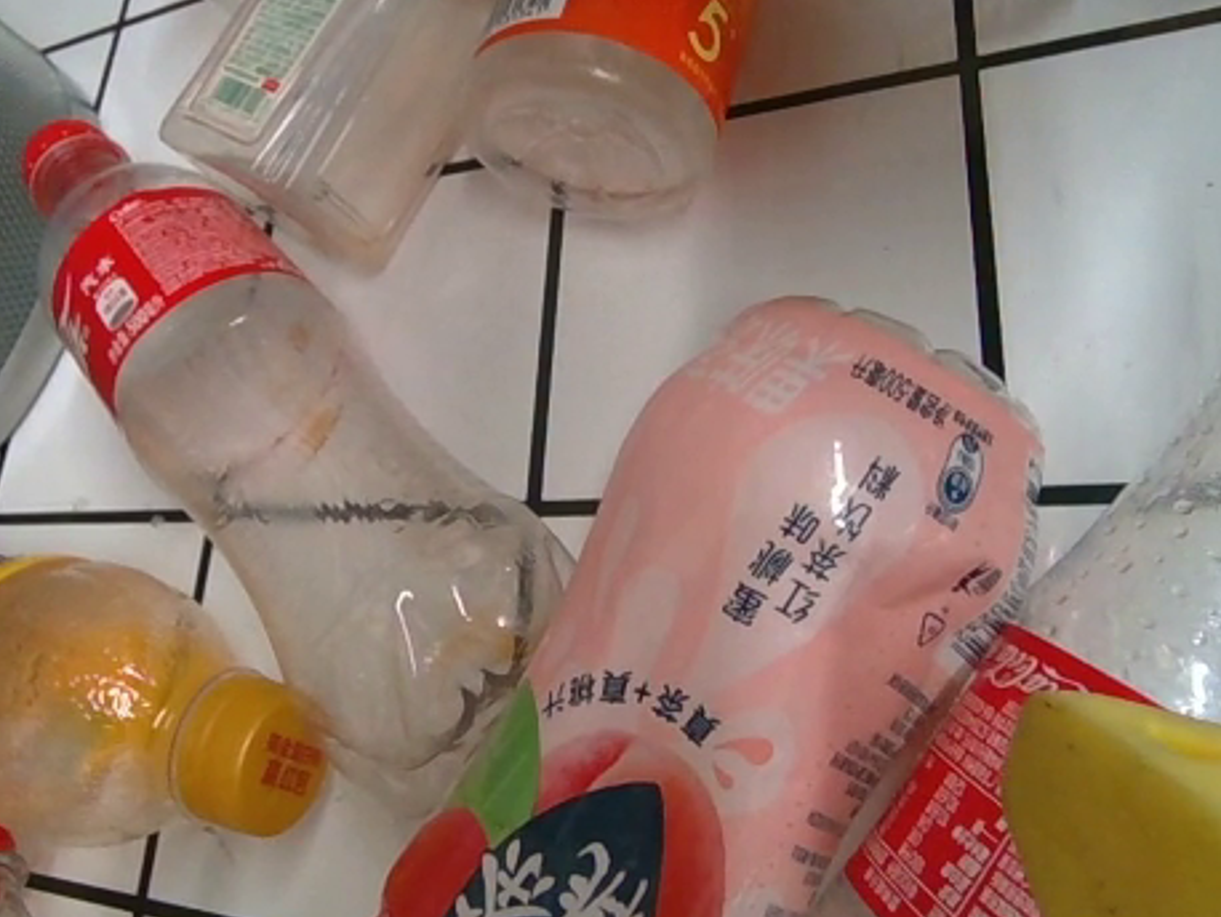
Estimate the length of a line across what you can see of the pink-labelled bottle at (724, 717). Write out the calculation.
Actual size ≈ 5.3 cm
Edges: (552, 624), (866, 794)
Apparent size = sqrt((866 - 552)^2 + (794 - 624)^2) = 357 px
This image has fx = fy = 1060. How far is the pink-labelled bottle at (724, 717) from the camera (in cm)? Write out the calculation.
Distance = focal length * actual size / apparent size = 1060 * 5.3 / 357 = 15.7 cm
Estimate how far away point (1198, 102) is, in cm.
20.9
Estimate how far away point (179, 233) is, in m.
0.262
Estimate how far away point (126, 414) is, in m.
0.252
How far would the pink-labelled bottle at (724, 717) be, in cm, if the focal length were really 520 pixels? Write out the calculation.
Distance = focal length * actual size / apparent size = 520 * 5.3 / 357 = 7.7 cm
